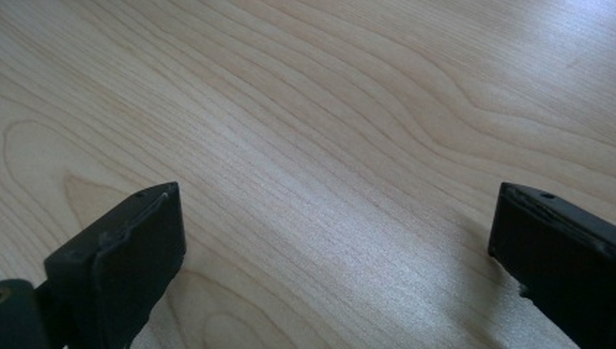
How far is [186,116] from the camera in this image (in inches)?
5.13

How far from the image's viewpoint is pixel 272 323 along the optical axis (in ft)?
0.306

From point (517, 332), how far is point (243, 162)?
10.1cm

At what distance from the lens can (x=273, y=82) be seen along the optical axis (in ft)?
0.449

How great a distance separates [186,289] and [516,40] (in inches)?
6.69

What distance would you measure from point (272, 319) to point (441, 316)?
1.95 inches

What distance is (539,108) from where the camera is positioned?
0.125 meters

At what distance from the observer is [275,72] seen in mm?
140

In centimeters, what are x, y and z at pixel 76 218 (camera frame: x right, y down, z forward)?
(-8.2, 1.5, 11.1)

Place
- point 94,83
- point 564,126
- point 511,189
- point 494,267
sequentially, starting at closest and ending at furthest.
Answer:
point 511,189
point 494,267
point 564,126
point 94,83

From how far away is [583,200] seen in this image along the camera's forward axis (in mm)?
107

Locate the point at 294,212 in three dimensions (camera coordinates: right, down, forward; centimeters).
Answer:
(-0.5, 1.3, 10.9)

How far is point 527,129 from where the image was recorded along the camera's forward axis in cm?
12.1

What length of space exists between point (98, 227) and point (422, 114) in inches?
4.44

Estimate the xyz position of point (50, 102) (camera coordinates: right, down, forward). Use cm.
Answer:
(-11.2, -3.1, 13.7)

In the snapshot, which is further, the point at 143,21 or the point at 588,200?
the point at 143,21

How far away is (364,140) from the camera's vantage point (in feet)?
0.398

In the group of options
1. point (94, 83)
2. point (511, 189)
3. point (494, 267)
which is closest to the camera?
point (511, 189)

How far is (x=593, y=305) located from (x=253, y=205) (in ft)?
0.294

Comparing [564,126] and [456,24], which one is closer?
[564,126]

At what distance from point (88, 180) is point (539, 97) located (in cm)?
18.0

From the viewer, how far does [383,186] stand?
0.112 meters

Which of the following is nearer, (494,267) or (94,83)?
(494,267)
